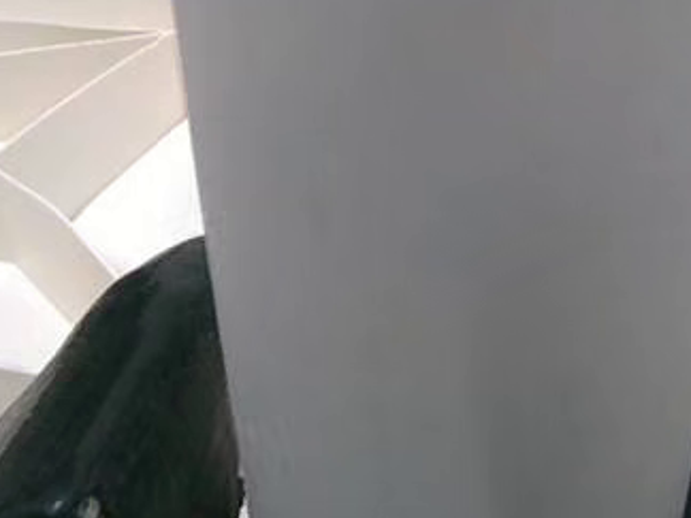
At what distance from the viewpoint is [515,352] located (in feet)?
0.19

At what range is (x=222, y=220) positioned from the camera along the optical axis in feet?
0.20

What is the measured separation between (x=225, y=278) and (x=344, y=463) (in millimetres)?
16

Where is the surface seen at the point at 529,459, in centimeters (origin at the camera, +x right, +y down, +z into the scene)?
(1.3, 1.4, 6.0)

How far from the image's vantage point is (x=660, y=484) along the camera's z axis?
0.218 ft

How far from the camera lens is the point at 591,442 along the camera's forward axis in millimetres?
61

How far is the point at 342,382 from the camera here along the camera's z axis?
0.197 feet

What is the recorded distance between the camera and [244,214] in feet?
0.19

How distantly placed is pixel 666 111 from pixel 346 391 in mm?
28

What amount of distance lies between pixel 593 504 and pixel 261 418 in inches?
0.99

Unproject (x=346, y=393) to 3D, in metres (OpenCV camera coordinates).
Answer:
(0.000, 0.009, 0.060)

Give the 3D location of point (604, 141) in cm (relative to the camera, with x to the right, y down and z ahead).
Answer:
(1.6, -0.7, 5.2)

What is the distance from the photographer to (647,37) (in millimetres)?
51

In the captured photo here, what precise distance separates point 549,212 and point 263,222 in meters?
0.02

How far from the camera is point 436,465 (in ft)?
0.20

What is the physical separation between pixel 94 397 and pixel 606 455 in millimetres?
37

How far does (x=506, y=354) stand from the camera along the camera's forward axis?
0.06 m
